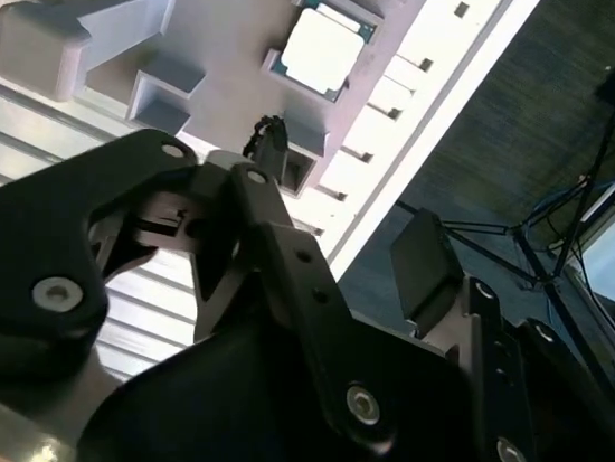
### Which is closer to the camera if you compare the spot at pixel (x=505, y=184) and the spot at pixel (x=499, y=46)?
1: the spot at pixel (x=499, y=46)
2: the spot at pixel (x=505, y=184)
1

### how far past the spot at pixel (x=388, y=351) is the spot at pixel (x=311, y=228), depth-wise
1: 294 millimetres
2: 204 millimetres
1

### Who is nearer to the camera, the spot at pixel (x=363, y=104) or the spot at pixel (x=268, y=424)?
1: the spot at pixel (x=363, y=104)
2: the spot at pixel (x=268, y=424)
2

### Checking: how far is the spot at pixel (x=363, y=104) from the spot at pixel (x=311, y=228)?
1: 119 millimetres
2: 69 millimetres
1

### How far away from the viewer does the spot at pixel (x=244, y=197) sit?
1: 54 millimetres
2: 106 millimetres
2

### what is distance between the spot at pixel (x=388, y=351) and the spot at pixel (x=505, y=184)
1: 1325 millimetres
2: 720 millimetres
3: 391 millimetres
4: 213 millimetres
1

